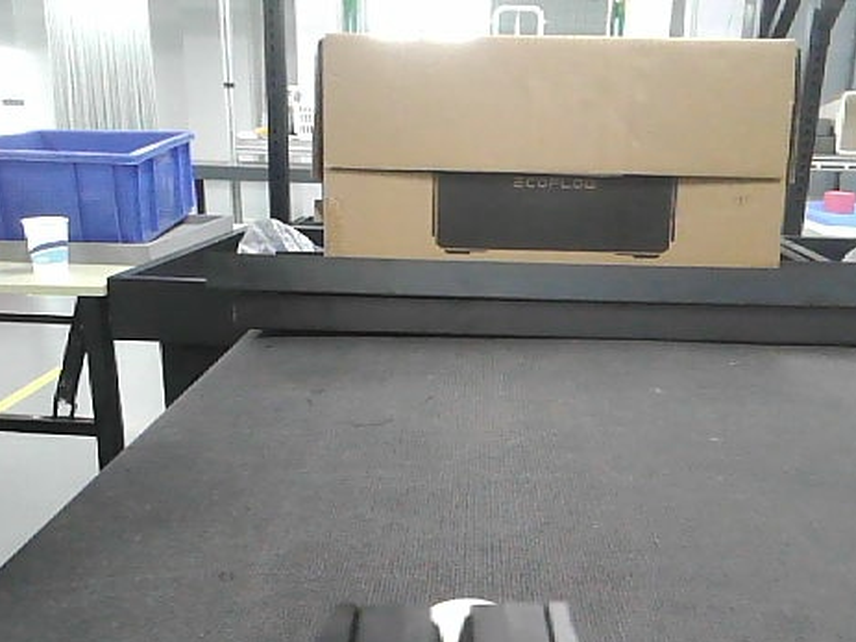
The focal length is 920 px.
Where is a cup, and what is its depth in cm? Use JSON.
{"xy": [45, 239], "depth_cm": 146.6}
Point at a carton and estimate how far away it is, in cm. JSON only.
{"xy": [557, 150], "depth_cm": 89.4}
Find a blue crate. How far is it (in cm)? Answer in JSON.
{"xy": [76, 176], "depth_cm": 152.5}
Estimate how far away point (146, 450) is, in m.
0.653
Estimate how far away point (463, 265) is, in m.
0.927
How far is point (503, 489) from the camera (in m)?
0.578
